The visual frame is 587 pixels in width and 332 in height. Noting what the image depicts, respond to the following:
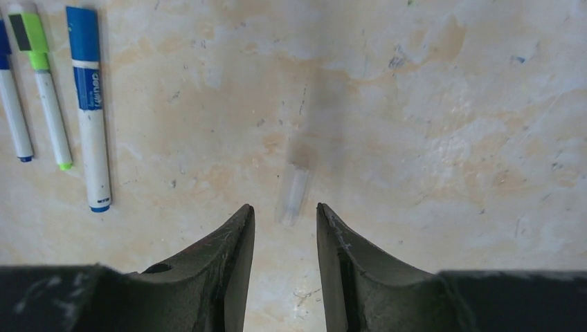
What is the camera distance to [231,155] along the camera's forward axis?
0.663ft

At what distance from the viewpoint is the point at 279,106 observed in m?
0.183

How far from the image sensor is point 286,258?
0.218 m

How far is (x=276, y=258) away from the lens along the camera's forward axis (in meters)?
0.221

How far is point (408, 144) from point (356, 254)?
0.107 meters

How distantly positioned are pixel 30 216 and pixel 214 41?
0.796 feet

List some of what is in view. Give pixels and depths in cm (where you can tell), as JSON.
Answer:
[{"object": "capped pens", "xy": [89, 104], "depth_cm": 20.0}, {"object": "clear cap", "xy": [293, 195]}]

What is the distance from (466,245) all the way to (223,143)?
0.549ft

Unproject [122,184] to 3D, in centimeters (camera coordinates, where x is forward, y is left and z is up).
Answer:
(23.2, 13.4, -1.3)

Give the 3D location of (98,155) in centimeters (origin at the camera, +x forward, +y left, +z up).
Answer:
(21.7, 14.3, 0.9)

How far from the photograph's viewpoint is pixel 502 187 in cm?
16.8

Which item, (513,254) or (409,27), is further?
(513,254)

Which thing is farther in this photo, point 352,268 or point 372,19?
point 372,19

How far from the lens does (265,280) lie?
230 millimetres

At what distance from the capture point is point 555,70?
145 millimetres

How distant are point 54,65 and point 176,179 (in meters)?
0.118

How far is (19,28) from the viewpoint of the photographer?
0.639 ft
